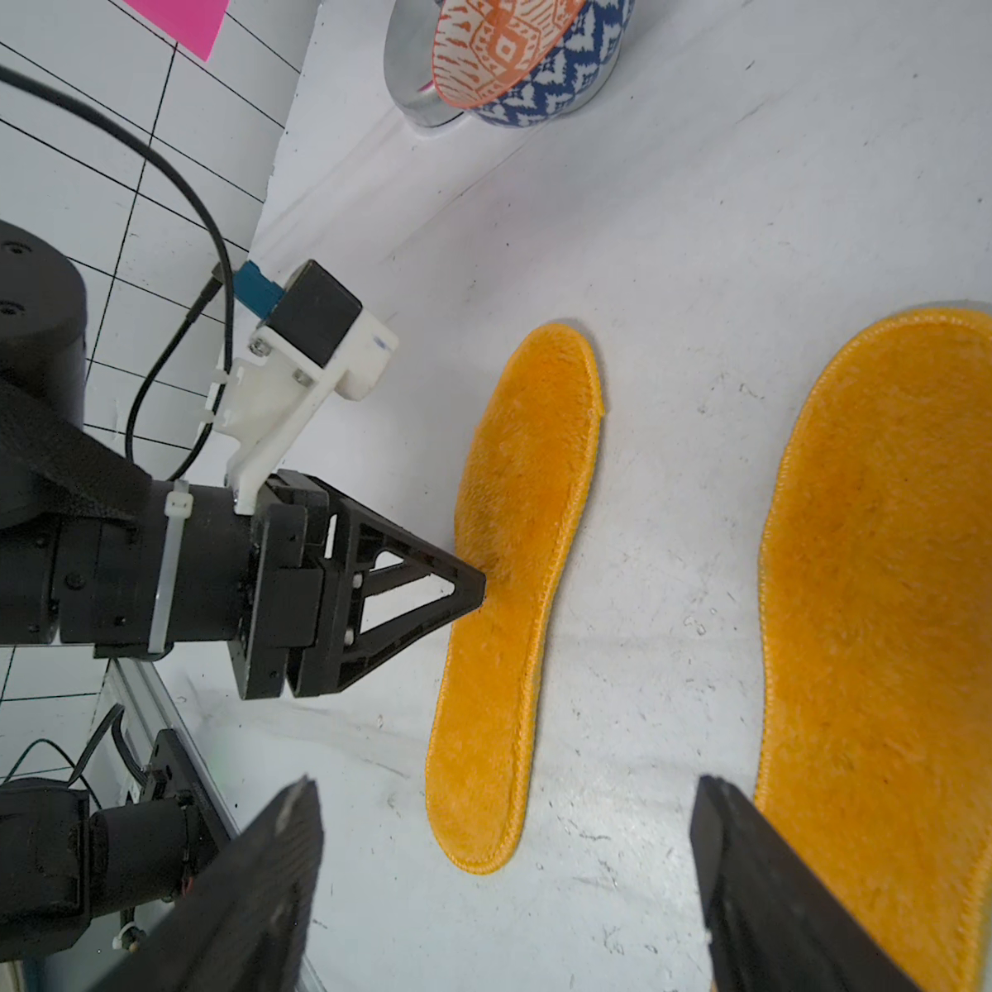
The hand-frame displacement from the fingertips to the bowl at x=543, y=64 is 1 inch to the right, 5 inches up and 9 inches forward.
